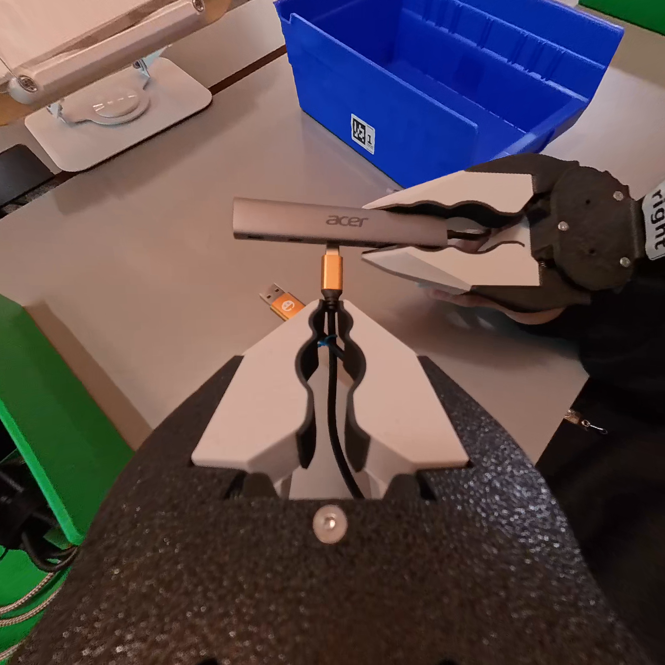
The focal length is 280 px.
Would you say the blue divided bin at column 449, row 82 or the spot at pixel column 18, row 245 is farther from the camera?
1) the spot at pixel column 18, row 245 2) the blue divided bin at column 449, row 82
2
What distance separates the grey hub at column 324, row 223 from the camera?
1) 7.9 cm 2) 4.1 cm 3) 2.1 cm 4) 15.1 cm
4
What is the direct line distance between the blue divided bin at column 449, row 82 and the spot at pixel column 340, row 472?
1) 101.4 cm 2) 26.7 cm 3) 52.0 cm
3
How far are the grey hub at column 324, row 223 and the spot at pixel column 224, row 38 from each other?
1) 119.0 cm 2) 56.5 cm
2
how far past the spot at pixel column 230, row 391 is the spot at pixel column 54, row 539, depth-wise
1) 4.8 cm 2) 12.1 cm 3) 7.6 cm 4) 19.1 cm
2
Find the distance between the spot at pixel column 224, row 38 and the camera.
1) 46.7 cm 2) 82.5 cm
1
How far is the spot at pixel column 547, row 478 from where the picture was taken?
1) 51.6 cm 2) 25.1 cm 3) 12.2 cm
2
